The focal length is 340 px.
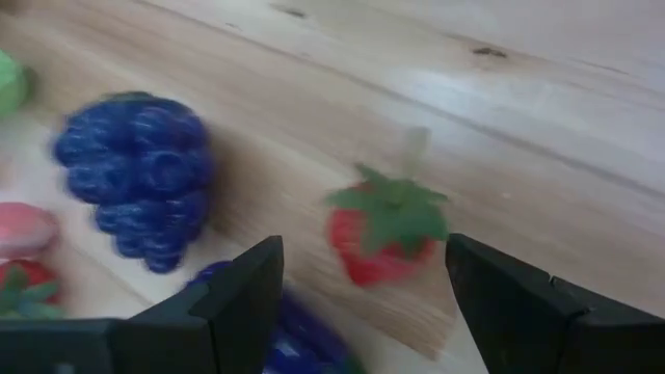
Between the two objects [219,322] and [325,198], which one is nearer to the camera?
[219,322]

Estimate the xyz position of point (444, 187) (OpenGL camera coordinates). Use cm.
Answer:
(3.8, 0.0, -11.7)

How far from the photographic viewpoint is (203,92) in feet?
0.48

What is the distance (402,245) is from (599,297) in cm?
5.5

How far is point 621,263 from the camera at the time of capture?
3.96 inches

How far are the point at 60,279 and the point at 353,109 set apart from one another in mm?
164

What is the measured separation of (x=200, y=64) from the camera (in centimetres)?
14.9

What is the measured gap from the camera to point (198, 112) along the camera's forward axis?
5.80 inches

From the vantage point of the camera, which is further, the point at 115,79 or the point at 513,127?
the point at 115,79

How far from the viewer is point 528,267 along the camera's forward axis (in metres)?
0.08

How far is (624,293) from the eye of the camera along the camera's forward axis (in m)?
0.10

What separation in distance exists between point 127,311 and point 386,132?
0.14 meters

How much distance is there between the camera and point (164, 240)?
4.53 inches

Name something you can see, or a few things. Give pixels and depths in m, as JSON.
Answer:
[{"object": "strawberry", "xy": [387, 229], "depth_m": 0.112}]

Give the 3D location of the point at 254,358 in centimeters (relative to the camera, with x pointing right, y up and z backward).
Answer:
(-1.9, -4.0, -7.9)

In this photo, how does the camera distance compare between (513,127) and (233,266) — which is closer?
(233,266)

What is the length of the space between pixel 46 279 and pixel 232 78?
127 millimetres

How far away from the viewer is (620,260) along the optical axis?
101 millimetres
